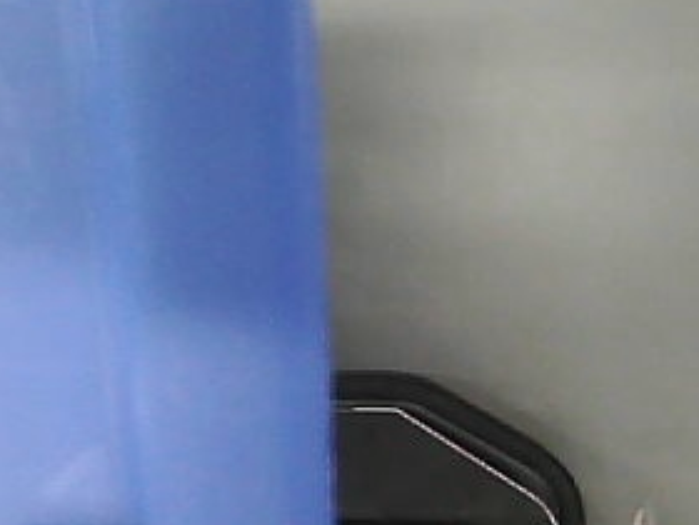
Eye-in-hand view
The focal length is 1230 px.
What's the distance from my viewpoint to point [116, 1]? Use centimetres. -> 8.1 cm
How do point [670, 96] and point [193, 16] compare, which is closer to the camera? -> Point [193, 16]
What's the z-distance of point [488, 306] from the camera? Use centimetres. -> 96.5 cm
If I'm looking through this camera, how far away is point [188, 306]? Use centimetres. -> 8.5 cm
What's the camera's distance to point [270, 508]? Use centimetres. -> 8.9 cm
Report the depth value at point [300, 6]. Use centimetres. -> 8.0 cm
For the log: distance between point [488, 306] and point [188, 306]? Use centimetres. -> 88.8 cm
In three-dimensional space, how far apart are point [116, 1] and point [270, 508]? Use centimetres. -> 3.7 cm
